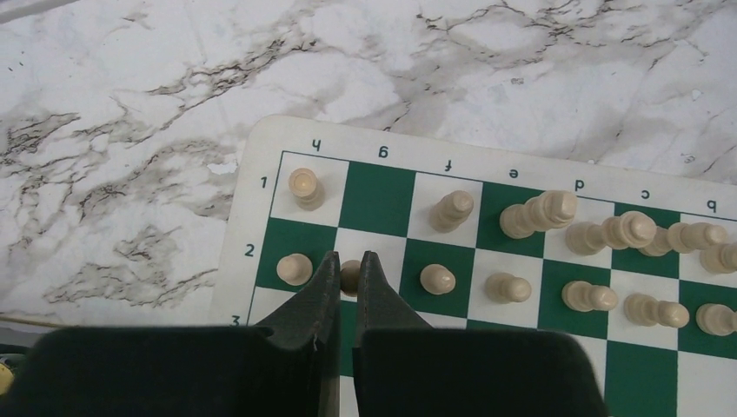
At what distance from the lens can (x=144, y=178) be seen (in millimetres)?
206

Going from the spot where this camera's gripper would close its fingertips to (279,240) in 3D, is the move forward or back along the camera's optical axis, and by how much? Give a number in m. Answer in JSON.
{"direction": "forward", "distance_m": 0.051}

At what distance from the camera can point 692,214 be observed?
0.677 feet

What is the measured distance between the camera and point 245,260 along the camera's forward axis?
19.8cm

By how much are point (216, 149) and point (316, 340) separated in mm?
173

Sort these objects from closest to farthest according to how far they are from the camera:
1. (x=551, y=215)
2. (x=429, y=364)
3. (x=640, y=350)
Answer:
(x=429, y=364) → (x=551, y=215) → (x=640, y=350)

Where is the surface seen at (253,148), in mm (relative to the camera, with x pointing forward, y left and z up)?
(209, 66, 36)

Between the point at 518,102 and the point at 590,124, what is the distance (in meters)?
0.043

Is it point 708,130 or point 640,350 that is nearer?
point 640,350

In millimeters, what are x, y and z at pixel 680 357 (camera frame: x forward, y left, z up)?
(193, -160, -75)

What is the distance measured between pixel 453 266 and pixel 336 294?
111mm

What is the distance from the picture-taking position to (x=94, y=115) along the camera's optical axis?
211 mm

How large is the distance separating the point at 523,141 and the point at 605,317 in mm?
104

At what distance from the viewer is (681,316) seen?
0.170 meters

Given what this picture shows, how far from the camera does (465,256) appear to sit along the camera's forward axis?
0.200 metres

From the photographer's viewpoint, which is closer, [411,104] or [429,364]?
[429,364]

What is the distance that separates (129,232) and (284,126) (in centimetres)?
10.1

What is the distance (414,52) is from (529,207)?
0.376ft

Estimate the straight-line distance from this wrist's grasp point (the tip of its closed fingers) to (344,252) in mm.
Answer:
51

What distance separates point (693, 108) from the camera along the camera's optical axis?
0.219m

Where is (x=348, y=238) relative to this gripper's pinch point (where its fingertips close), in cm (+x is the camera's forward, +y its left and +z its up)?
(5.2, 0.5, 0.5)

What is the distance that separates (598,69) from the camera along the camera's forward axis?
22.2cm

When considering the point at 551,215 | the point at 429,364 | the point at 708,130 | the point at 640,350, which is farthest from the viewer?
the point at 708,130

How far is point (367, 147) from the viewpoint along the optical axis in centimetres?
21.0

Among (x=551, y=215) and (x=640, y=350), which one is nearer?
(x=551, y=215)

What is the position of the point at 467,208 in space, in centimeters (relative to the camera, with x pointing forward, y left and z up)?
(16.3, -4.1, 0.2)

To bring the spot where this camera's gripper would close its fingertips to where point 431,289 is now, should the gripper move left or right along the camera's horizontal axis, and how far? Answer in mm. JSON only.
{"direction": "right", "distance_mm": 37}
